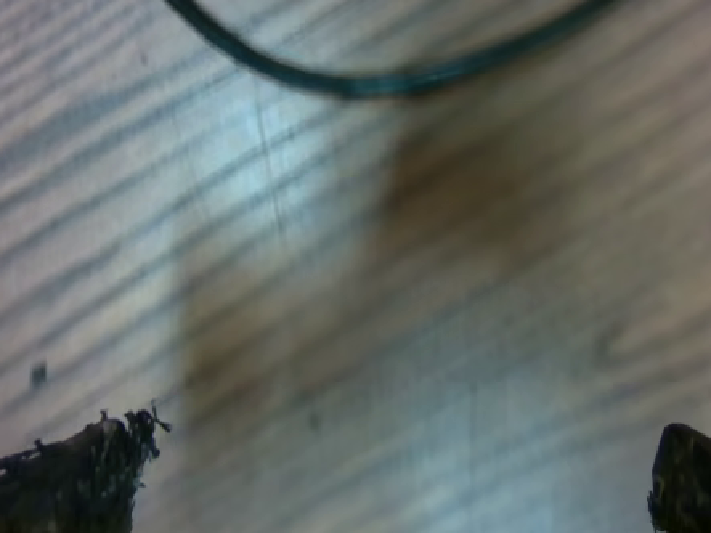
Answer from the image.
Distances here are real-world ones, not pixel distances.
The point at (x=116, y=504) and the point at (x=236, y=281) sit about 6 centimetres from each other.
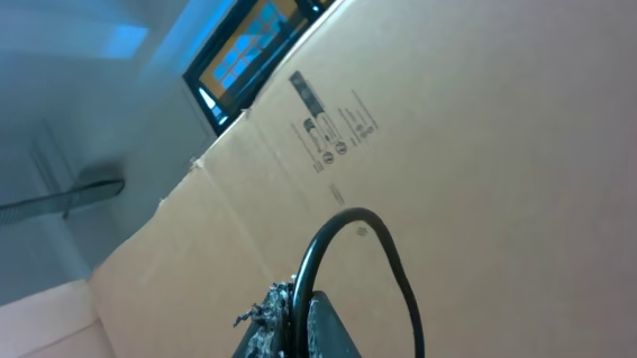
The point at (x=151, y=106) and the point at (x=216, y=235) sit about 341 centimetres from each other.
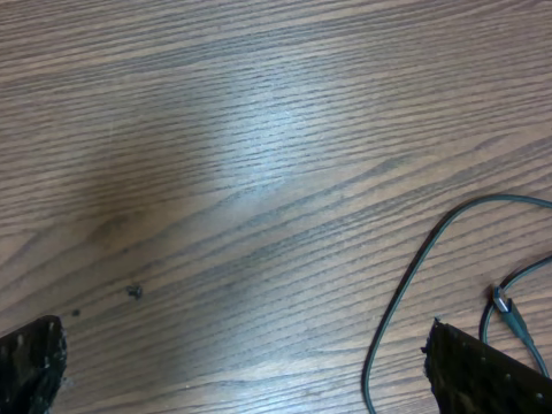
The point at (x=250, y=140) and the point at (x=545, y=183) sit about 21 centimetres from each other.
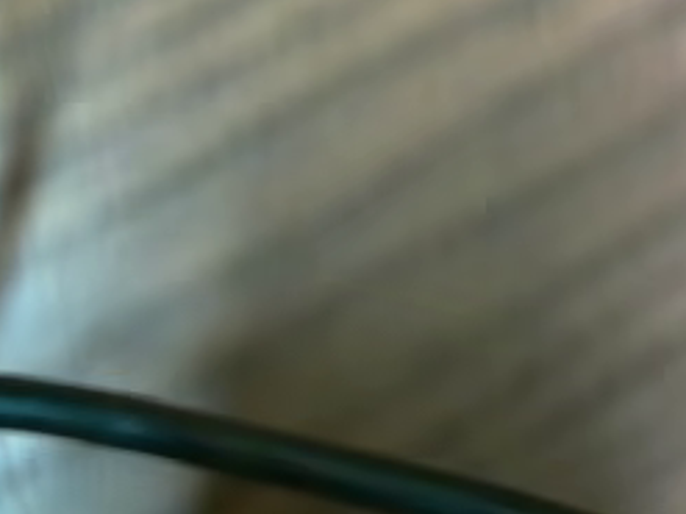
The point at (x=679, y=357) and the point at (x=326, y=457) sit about 4 centimetres from each other.
